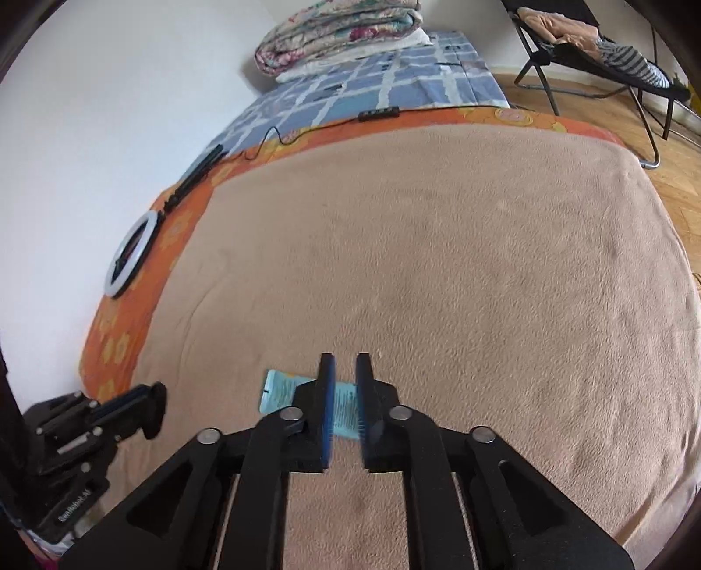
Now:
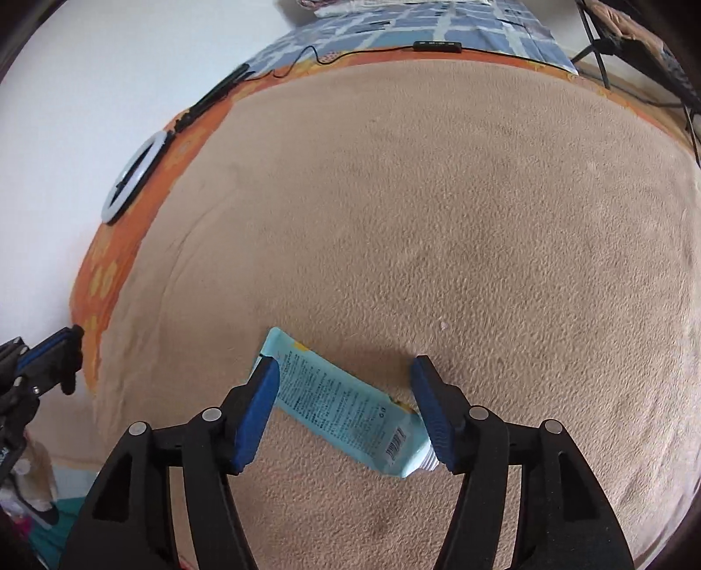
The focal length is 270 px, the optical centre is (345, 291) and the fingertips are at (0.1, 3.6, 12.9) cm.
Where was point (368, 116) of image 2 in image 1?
[321, 201]
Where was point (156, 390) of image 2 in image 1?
[181, 433]
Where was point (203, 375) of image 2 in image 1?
[221, 416]
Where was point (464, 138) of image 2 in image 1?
[393, 209]
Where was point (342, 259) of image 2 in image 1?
[310, 319]
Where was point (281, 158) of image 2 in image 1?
[260, 244]
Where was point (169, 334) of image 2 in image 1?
[190, 386]
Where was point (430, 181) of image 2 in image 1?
[367, 253]
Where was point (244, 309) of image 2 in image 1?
[249, 362]
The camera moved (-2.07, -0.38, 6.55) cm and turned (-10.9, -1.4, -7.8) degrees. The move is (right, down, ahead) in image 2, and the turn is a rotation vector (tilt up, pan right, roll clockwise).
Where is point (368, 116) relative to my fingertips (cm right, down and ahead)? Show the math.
Match in image 1: (321, 201)
Lens distortion: too large to triangulate
Depth ~ 19.1 cm
Right of the camera ~ 2.0 cm
Down from the camera ~ -14.6 cm
From the fingertips = (right, down, depth) - fingertips = (2.0, -14.6, 19.1) - (0.1, 3.6, 12.9) = (1.9, -18.2, 6.2) cm
Is that point where the fingertips would close? no
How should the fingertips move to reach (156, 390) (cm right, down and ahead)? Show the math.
Match in image 1: (181, 433)
Lens distortion: too large to triangulate
Depth ~ 16.8 cm
Right of the camera ~ -15.3 cm
Down from the camera ~ 8.0 cm
From the fingertips = (right, down, depth) - fingertips = (-15.3, 8.0, 16.8) - (0.1, 3.6, 12.9) = (-15.4, 4.4, 3.9) cm
Is that point where the fingertips would close? no
